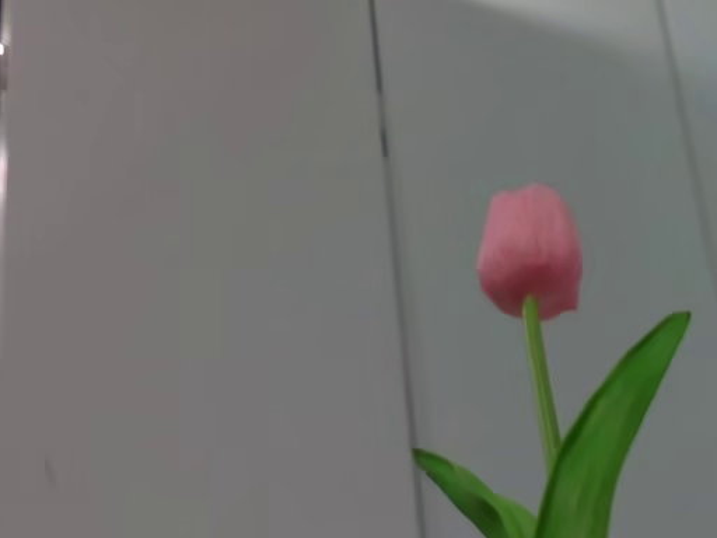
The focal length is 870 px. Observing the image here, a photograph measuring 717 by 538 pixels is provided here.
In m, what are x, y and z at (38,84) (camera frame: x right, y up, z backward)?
(-0.293, 0.169, -0.790)

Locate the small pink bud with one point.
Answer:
(530, 251)

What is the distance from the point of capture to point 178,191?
82.5 centimetres

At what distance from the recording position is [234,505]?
2.538 ft

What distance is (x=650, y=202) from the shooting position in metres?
0.86

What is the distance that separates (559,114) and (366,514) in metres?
0.46

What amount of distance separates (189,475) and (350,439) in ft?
0.52

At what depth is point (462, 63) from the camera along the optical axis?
0.96m

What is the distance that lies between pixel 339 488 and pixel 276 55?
0.44m

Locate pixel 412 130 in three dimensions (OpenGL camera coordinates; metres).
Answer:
(0.059, 0.150, -0.941)

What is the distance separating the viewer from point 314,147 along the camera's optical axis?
2.961ft

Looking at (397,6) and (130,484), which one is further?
(397,6)

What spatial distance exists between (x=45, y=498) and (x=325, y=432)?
0.25 meters

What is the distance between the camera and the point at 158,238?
805 millimetres

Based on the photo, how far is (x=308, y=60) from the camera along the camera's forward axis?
0.92 metres

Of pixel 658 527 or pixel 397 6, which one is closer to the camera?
pixel 658 527

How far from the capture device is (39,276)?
0.75m
